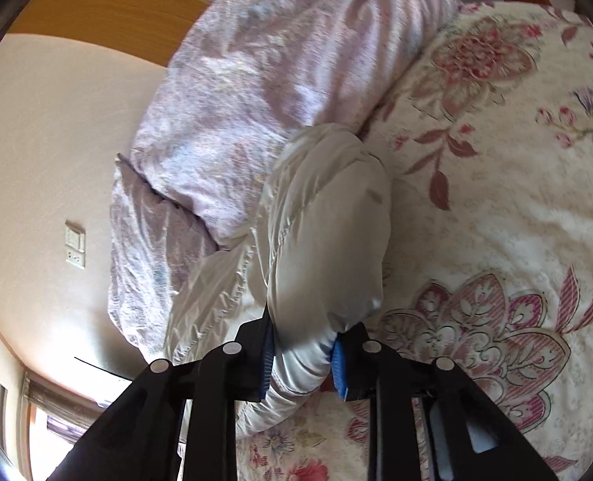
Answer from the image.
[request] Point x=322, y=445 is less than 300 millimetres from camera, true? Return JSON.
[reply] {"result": true}
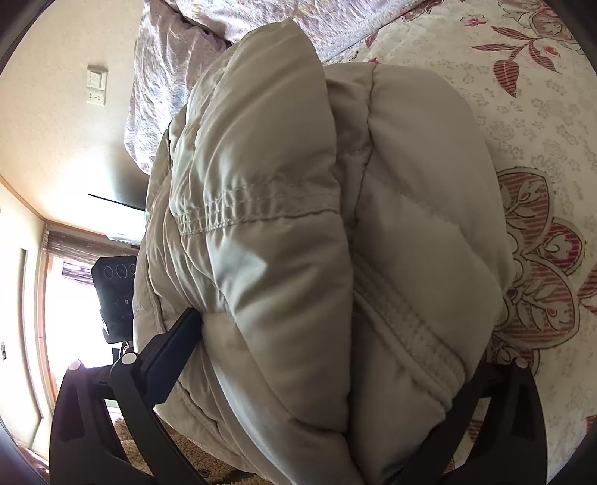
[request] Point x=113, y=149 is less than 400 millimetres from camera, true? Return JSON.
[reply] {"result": false}
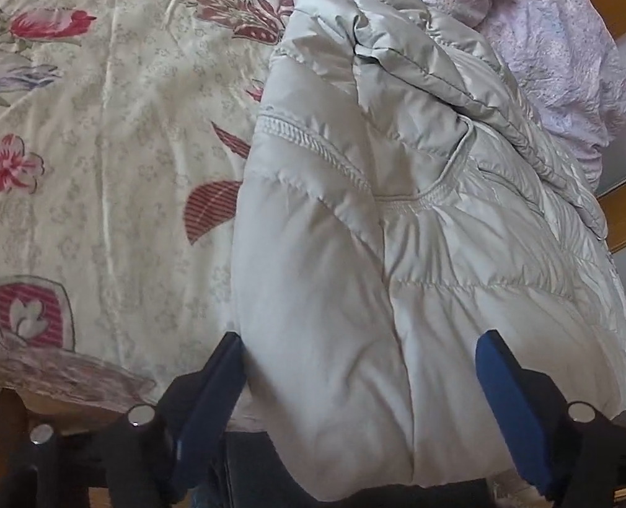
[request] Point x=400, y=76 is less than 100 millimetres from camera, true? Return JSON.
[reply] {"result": false}
